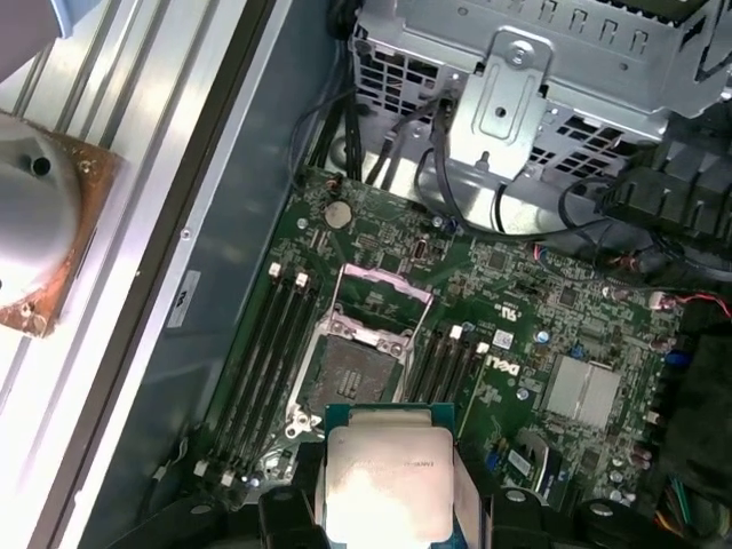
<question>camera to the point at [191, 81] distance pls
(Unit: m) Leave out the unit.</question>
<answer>0.373</answer>
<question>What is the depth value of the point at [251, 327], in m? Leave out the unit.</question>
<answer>0.336</answer>
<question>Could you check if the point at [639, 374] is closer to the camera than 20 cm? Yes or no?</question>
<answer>no</answer>
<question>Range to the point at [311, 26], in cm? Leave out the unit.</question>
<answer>26.4</answer>
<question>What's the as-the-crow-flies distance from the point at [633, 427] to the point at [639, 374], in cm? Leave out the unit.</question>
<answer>3.8</answer>
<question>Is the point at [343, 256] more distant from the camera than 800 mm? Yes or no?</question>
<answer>no</answer>
